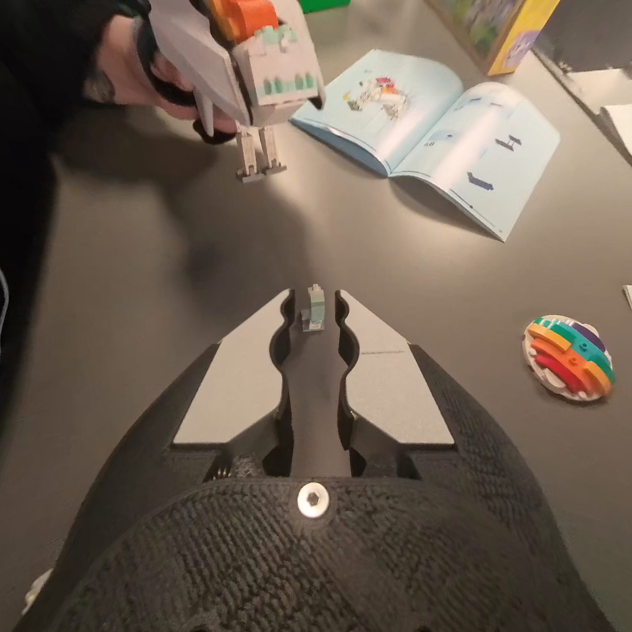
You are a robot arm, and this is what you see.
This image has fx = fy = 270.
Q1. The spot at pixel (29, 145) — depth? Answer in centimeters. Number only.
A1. 20.9

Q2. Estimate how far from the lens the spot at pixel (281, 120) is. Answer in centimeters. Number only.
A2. 14.4

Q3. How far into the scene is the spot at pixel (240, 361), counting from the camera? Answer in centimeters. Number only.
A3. 8.8

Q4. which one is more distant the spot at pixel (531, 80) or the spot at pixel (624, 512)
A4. spot at pixel (531, 80)

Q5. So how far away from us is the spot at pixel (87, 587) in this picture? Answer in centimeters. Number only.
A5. 4.1

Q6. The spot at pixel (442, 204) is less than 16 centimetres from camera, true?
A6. no

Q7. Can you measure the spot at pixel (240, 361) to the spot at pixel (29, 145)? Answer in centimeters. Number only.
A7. 27.9

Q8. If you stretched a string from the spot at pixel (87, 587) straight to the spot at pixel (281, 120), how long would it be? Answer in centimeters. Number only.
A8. 18.1

